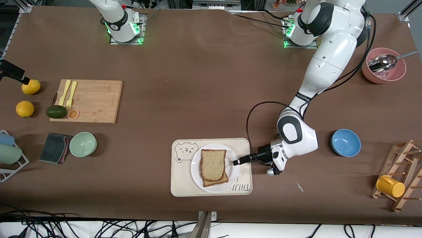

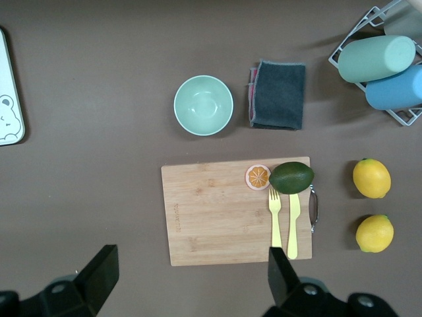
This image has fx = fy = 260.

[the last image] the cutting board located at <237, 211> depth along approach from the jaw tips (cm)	40.3
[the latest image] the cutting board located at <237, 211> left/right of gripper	right
